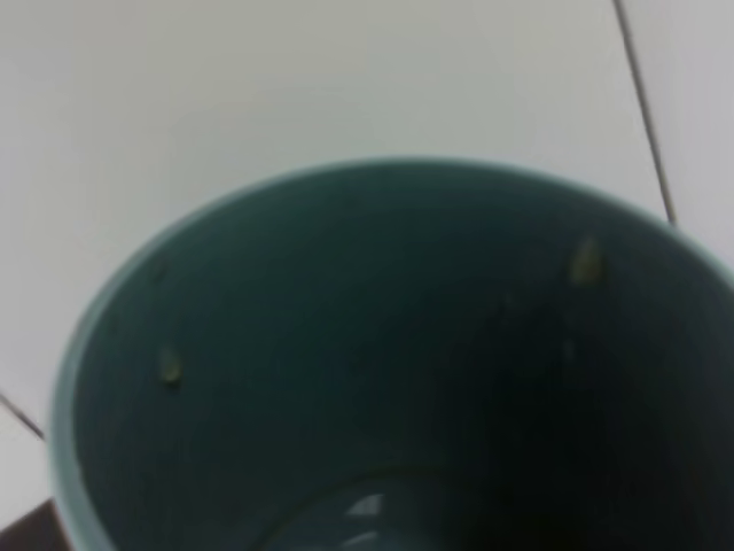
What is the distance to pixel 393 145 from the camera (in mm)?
331

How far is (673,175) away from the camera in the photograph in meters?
0.37

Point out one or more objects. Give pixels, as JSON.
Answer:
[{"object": "dark teal cup", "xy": [379, 367]}]

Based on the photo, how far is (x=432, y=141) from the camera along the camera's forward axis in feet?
1.09

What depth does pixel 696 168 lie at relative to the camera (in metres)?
0.37

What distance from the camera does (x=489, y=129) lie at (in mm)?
335

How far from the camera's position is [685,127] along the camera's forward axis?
13.91 inches

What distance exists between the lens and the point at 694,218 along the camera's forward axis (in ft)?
1.27
